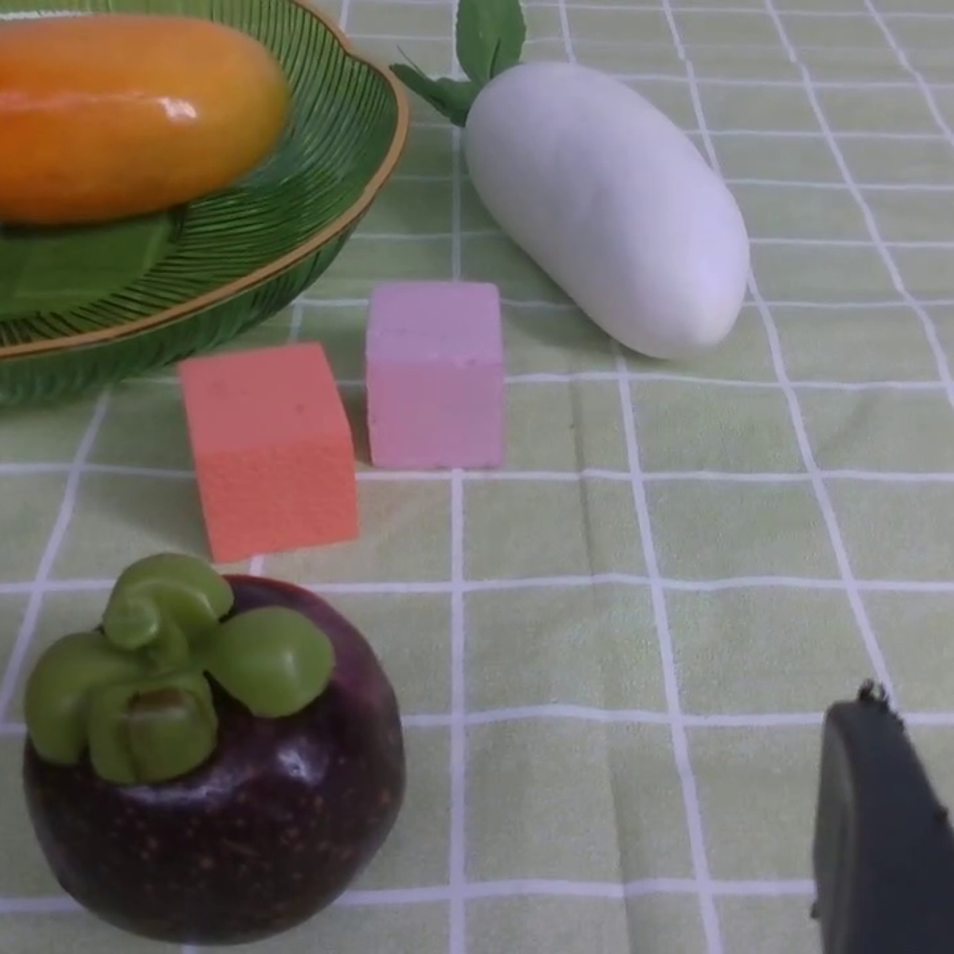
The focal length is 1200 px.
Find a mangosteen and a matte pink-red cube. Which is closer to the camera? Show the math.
Mangosteen: at (212, 759), depth: about 18.9 cm
Matte pink-red cube: at (435, 319), depth: about 30.0 cm
Comparison: 18.9 < 30.0
Answer: mangosteen
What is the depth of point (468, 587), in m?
0.284
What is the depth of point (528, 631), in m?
0.276
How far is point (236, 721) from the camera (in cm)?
19.2
